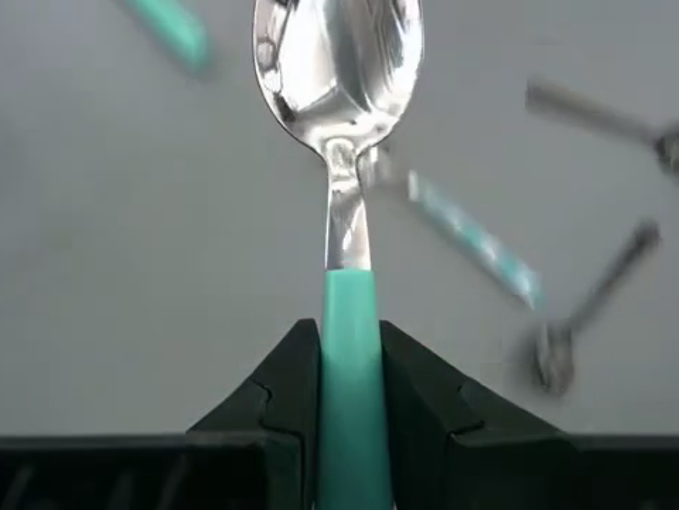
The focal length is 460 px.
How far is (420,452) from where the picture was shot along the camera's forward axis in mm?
70

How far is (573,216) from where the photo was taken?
37.6 cm

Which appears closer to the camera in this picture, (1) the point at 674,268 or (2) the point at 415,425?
(2) the point at 415,425

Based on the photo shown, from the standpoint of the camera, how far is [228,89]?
1.012 ft

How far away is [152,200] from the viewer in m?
0.288

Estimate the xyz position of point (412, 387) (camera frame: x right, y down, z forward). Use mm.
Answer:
(11, 21, 74)

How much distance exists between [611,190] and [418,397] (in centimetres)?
38.7

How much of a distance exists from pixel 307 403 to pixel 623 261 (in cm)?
39.4

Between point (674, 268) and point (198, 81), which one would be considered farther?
point (674, 268)

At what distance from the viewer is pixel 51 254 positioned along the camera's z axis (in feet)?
0.882

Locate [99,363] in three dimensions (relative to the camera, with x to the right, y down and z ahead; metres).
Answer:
(-0.149, 0.067, 0.271)

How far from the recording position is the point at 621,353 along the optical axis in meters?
0.378

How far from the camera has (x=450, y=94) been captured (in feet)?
1.166

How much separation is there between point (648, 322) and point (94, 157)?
1.426 ft

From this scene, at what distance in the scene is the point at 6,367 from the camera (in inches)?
10.10

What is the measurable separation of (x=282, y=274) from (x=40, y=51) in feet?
0.693

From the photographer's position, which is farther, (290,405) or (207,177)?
(207,177)
